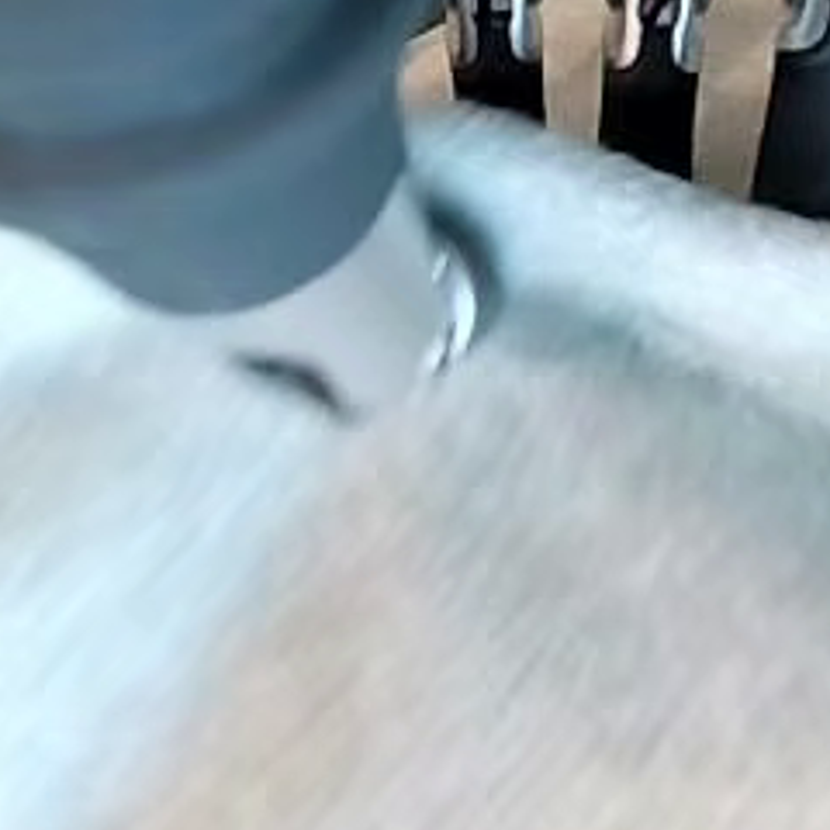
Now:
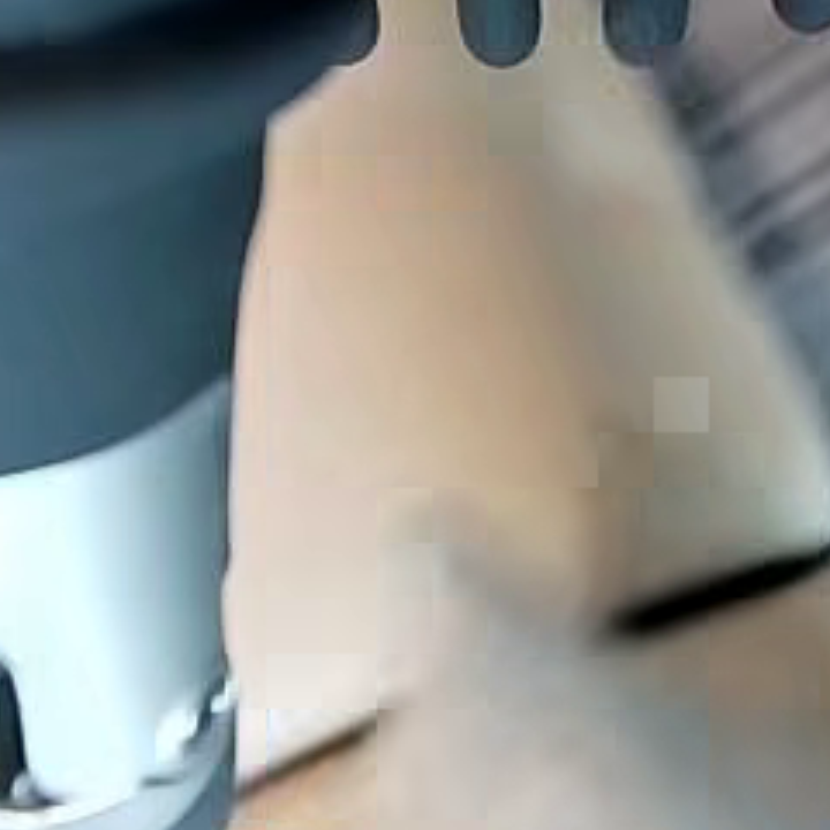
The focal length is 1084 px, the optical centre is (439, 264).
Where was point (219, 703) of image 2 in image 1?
on the gripper
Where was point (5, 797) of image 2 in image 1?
on the gripper
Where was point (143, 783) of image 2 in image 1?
on the gripper
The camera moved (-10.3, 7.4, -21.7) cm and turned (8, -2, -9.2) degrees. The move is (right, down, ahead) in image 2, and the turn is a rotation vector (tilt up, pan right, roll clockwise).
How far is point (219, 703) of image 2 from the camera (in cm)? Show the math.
In image 1: it moves with the camera, so can't triangulate
Estimated depth: about 9.2 cm
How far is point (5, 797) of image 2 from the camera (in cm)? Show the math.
In image 1: it moves with the camera, so can't triangulate
Estimated depth: about 8.2 cm
